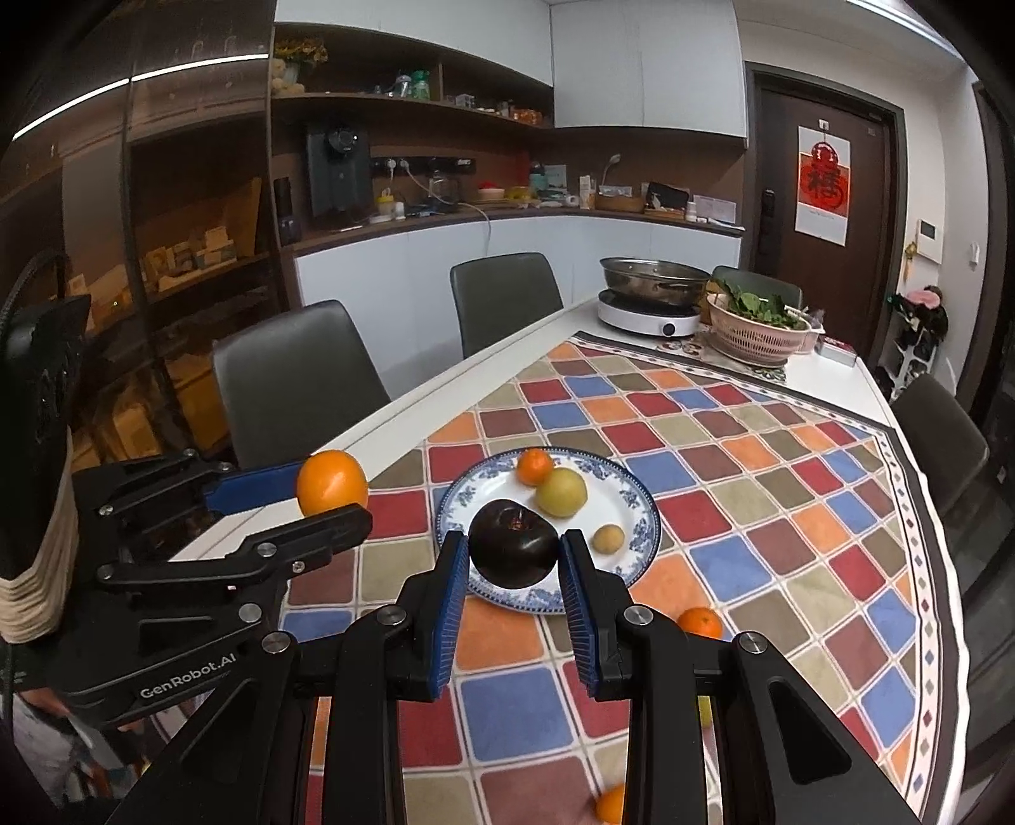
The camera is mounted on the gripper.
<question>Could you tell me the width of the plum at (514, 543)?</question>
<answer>2.9 cm</answer>
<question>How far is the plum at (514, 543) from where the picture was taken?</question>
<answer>11.0 cm</answer>
